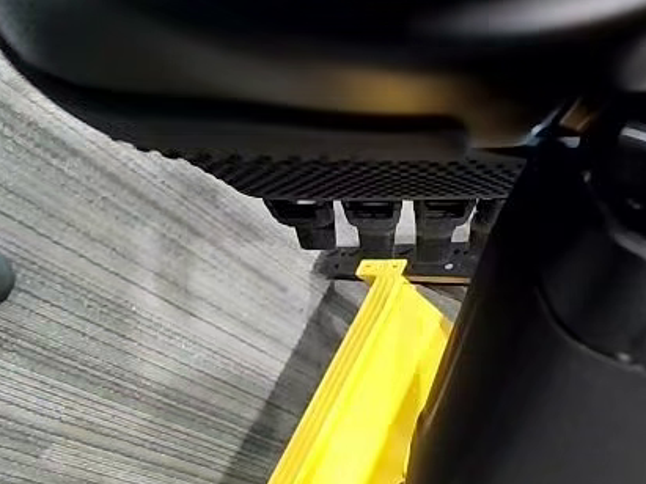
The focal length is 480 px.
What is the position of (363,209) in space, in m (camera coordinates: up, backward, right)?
(0.011, -0.171, 0.015)

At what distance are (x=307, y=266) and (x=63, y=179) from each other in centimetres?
31.3

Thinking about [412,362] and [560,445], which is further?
[412,362]

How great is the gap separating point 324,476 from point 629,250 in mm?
536

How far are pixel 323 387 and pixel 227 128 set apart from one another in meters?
0.526

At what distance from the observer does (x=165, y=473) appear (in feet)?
2.116

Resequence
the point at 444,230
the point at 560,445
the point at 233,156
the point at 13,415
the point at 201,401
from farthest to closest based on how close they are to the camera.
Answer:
the point at 201,401 → the point at 13,415 → the point at 444,230 → the point at 233,156 → the point at 560,445

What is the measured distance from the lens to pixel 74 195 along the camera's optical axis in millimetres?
594

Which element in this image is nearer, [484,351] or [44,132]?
[484,351]

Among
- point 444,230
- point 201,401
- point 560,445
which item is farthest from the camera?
point 201,401

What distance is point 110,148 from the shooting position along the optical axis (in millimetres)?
610

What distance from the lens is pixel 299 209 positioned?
0.558 feet

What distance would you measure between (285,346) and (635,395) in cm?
69.4

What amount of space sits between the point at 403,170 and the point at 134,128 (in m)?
0.043

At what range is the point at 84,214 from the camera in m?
0.598

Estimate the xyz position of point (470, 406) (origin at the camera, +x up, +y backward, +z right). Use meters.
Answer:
(-0.027, -0.072, 0.024)

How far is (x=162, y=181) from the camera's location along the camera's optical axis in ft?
2.097

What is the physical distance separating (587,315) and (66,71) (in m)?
0.067

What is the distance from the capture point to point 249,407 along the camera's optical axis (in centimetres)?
70.1

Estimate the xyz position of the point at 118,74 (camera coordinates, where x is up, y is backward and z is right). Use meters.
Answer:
(0.018, -0.060, -0.022)

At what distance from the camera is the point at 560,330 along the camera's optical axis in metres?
0.057

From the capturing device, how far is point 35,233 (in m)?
0.577

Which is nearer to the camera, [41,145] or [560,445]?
[560,445]
